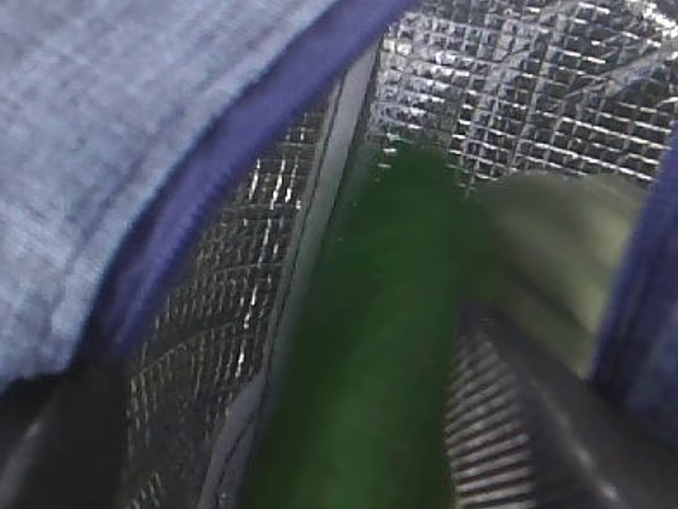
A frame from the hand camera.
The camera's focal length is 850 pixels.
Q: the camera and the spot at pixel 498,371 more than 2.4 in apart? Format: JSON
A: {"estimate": true}
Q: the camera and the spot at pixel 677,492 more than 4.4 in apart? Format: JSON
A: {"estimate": false}
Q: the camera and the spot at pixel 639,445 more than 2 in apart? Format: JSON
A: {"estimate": true}
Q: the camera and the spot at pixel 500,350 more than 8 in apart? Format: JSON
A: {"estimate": false}
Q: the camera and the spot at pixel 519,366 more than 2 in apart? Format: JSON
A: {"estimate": true}
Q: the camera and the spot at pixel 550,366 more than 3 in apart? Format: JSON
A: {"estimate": true}
